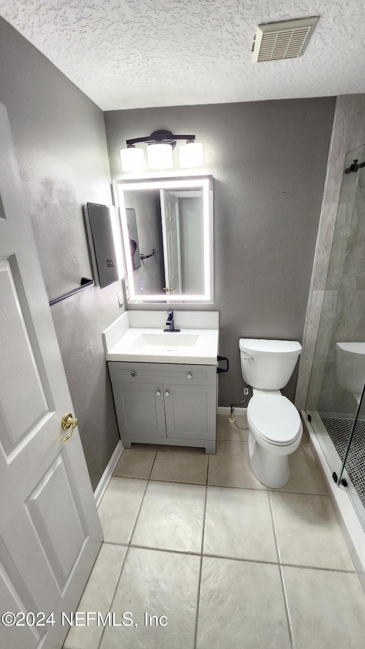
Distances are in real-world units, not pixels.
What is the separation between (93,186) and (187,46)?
79cm

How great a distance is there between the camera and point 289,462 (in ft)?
6.28

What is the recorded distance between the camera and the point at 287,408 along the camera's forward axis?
1787 mm

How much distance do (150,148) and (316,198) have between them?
108 cm

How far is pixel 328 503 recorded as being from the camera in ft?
5.36

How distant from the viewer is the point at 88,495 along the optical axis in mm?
1297

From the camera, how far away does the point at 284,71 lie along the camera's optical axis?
1312mm

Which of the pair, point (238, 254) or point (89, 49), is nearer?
point (89, 49)

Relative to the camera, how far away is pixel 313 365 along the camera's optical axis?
2123 millimetres

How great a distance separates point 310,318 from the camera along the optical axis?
79.3 inches

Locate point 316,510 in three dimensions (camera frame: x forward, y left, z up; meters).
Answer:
(1.60, -0.77, -1.07)

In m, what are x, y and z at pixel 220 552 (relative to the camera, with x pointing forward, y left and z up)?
(1.43, -0.20, -1.17)

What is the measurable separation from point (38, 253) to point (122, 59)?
915 mm

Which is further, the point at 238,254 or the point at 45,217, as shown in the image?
the point at 238,254

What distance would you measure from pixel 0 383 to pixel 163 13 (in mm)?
1319

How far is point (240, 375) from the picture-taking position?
224cm

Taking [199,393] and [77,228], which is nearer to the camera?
[77,228]

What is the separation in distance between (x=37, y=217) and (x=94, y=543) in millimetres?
1560

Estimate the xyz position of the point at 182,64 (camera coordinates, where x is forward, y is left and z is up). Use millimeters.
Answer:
(1253, -1, 1171)

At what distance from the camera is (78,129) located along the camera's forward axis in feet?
4.66

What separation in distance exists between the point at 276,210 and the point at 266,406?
4.19 ft
